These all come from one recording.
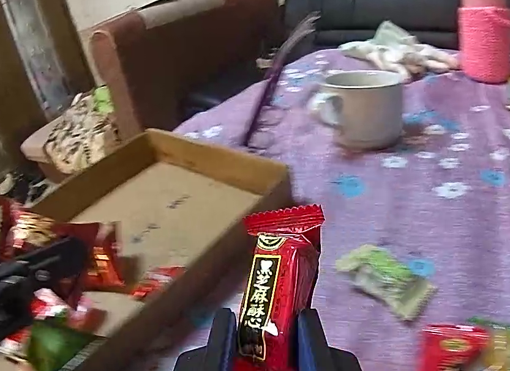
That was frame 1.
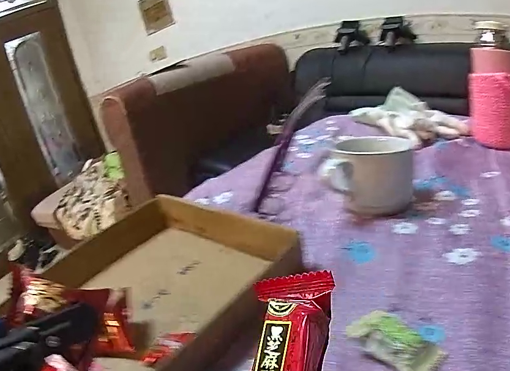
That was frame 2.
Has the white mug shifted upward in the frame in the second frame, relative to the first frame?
no
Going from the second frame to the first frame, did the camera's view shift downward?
yes
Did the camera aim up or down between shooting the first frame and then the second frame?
up
